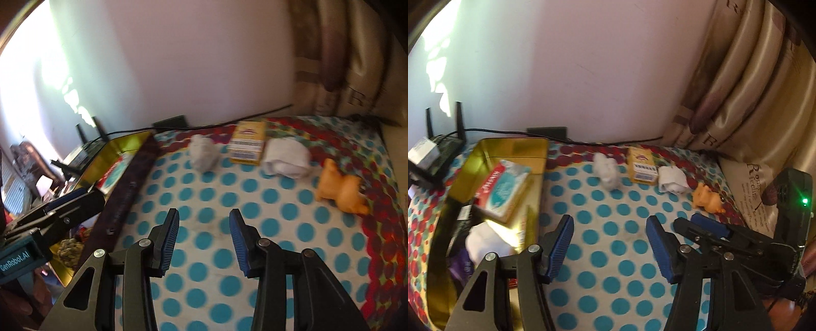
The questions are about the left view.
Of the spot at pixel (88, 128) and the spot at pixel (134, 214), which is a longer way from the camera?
spot at pixel (88, 128)
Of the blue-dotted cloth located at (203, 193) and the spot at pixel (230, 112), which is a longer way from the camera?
spot at pixel (230, 112)
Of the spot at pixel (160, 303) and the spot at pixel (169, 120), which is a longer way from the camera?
spot at pixel (169, 120)
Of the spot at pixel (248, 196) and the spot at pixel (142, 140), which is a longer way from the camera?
spot at pixel (142, 140)
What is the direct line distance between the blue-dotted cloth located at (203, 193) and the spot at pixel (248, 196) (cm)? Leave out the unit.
6.3
